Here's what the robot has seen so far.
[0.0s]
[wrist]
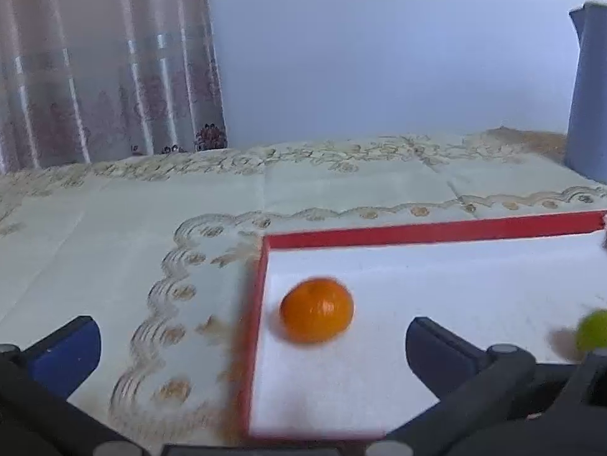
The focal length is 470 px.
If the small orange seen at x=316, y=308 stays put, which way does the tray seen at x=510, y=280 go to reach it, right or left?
left
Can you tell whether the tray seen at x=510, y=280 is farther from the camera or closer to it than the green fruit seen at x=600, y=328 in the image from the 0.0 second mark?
farther
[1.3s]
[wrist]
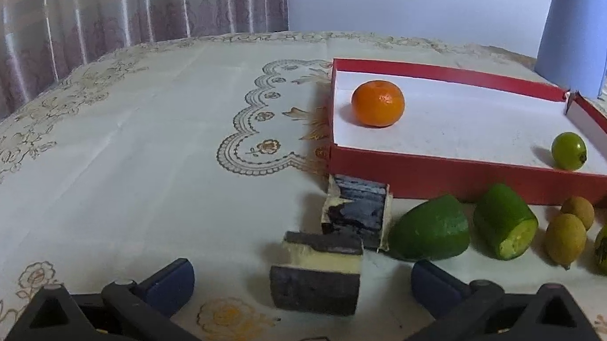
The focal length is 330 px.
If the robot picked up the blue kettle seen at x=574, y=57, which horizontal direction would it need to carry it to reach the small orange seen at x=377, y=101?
left
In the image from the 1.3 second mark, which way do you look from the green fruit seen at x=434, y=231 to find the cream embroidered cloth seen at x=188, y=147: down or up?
up
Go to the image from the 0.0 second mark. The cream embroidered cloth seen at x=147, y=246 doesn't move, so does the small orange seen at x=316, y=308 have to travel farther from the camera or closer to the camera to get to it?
farther
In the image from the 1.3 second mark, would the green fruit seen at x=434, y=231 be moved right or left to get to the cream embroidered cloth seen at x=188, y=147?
left
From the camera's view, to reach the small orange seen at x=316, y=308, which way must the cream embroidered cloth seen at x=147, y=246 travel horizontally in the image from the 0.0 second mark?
right
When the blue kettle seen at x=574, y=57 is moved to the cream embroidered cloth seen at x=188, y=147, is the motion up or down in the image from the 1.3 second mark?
down
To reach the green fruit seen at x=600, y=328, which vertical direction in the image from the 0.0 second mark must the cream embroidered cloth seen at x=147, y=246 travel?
down
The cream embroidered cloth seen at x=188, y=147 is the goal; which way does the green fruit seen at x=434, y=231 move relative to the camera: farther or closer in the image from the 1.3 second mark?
farther
